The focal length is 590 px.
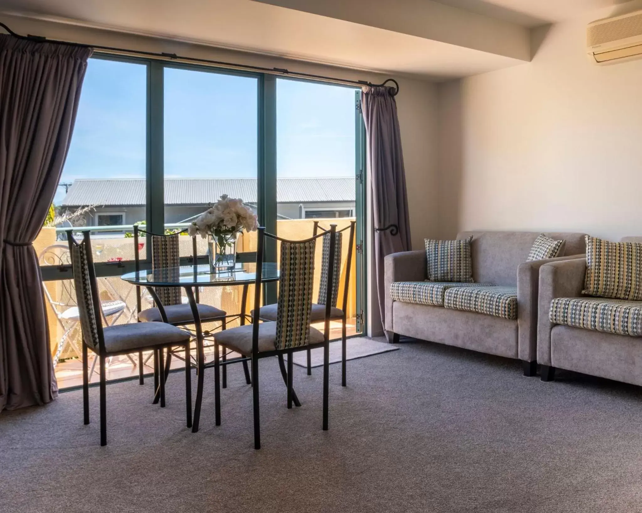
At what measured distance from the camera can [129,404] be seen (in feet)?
10.9

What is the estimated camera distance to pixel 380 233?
5055 mm

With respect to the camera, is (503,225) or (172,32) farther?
(503,225)

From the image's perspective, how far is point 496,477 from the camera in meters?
2.38

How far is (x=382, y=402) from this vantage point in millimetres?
3334

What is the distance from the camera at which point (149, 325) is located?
3051 mm

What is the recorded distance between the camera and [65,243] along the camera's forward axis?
378cm

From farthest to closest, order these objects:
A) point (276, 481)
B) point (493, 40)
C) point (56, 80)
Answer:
1. point (493, 40)
2. point (56, 80)
3. point (276, 481)

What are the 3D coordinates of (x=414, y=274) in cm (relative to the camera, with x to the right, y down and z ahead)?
(77, 15, 485)

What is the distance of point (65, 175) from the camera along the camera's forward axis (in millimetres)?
3756

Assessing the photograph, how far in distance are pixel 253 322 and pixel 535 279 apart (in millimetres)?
1941

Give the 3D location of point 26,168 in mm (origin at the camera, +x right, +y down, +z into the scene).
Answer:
(-1696, -507, 3379)

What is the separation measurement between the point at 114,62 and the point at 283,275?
2167mm

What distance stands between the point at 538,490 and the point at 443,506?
1.35ft

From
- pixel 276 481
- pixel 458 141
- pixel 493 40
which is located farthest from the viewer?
pixel 458 141

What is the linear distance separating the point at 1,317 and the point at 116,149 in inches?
51.4

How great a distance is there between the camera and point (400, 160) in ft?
16.8

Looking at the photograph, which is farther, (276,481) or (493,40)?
(493,40)

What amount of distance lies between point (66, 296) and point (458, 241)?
299 centimetres

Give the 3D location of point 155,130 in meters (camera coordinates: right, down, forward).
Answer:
(-1.14, -0.87, 4.05)

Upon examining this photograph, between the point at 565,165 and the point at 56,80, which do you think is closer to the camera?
the point at 56,80

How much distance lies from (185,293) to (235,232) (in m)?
1.14

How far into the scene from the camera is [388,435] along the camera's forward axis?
2834 millimetres
